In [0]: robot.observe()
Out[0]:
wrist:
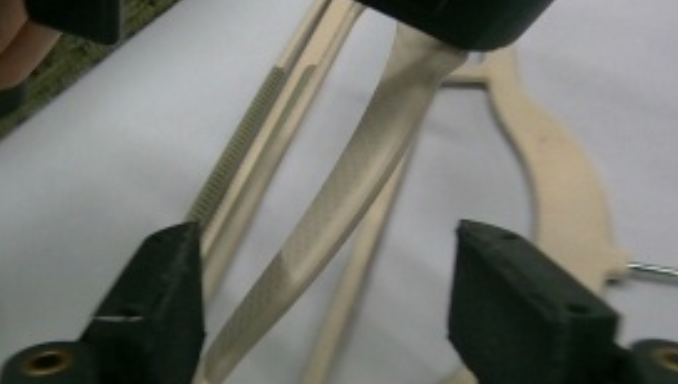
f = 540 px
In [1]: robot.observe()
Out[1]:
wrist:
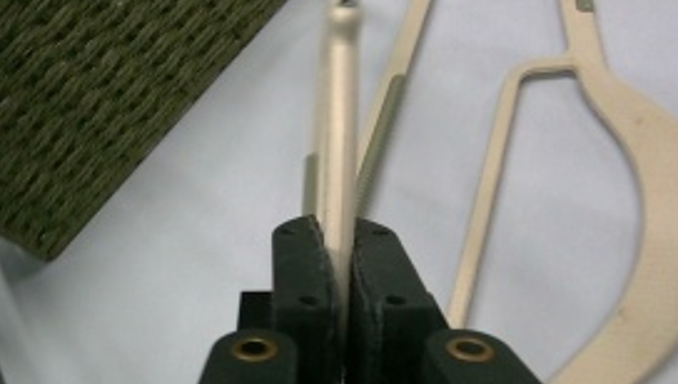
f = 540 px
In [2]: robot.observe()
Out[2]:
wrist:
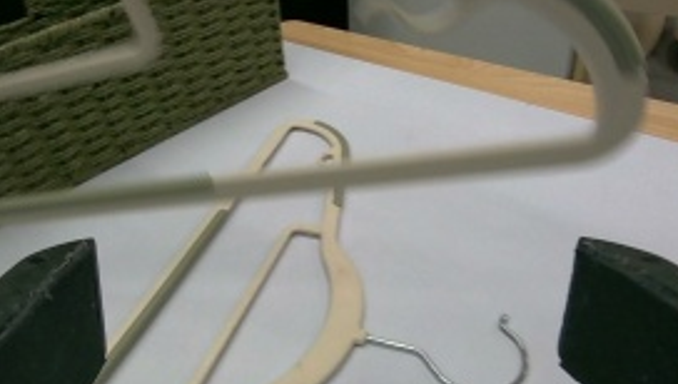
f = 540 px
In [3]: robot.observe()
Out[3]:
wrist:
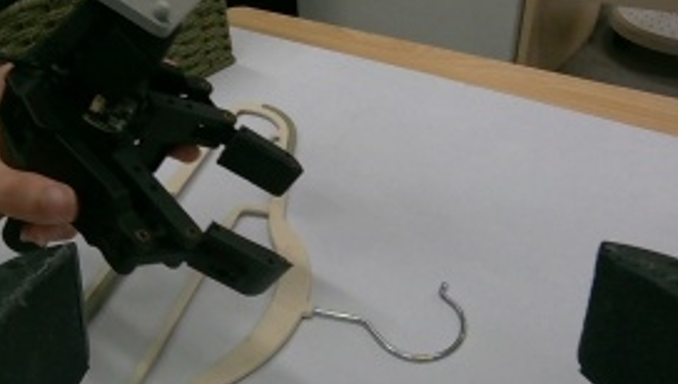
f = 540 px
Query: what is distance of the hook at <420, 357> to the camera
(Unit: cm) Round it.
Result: 26
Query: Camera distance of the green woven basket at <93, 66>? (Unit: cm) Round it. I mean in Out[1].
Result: 29
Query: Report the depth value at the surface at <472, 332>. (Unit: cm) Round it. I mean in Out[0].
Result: 9
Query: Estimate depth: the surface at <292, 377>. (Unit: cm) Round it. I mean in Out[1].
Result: 6
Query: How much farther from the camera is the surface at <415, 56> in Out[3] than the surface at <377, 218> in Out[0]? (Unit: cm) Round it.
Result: 39
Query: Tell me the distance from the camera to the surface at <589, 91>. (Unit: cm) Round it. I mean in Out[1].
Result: 21
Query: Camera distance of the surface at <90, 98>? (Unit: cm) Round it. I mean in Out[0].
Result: 28
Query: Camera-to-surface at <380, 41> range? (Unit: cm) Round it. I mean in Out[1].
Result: 29
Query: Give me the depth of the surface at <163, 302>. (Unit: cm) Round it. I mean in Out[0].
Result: 7
